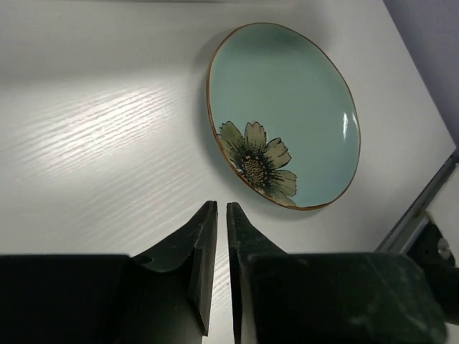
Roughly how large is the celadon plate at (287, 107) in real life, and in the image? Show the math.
Physical span ≈ 20.1 cm
Opposite edges: (259, 23), (306, 209)
Span in pixels = sqrt((306 - 259)^2 + (209 - 23)^2) = 192 px
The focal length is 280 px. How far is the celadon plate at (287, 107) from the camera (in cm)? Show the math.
Distance = focal length * physical span / span in pixels = 280 * 20.1 / 192 = 29.3 cm
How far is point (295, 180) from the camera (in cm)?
28.3
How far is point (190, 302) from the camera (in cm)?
7.9
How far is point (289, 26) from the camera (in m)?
0.332
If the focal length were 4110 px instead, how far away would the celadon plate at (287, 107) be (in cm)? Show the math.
Distance = focal length * physical span / span in pixels = 4110 * 20.1 / 192 = 430.3 cm
